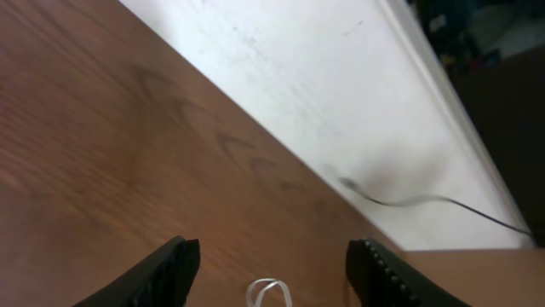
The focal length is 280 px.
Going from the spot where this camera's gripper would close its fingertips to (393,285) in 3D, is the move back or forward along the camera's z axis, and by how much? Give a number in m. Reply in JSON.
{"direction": "back", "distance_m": 0.027}

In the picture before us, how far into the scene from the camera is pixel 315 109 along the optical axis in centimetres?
60.0

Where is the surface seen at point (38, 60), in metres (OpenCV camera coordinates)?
(-0.334, -0.132, 0.387)

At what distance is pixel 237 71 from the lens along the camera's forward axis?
565 millimetres

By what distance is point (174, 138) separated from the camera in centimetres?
50.6

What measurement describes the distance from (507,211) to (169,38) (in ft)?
3.09

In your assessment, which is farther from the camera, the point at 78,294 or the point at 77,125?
the point at 77,125

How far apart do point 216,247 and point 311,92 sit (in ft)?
1.16

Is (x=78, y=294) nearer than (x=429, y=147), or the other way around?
(x=78, y=294)

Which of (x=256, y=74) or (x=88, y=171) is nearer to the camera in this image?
(x=88, y=171)

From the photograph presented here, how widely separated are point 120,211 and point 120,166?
0.07 m

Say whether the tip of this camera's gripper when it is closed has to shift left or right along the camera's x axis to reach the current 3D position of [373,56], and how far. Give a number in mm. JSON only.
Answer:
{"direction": "right", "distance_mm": 171}

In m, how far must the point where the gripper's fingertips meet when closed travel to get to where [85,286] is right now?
0.39

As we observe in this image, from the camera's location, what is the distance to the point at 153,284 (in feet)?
0.22

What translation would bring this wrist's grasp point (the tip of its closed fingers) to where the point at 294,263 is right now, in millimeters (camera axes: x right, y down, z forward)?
(47, 220, 547)

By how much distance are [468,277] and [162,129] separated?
1.04 meters

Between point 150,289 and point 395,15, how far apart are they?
0.48 meters

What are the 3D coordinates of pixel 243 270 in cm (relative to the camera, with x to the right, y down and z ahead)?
(-6.0, 22.8, 54.0)

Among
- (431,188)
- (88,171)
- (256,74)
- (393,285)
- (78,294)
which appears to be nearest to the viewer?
(393,285)

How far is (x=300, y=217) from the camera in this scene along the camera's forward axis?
0.70 m

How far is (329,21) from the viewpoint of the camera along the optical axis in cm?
44.4

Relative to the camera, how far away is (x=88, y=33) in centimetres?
44.4

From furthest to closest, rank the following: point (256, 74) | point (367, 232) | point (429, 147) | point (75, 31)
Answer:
point (367, 232)
point (429, 147)
point (256, 74)
point (75, 31)

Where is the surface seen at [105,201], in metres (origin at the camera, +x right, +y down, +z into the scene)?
(-0.248, 0.070, 0.402)

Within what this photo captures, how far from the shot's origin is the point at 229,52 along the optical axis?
53.3 cm

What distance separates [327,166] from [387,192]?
194mm

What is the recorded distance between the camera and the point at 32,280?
327mm
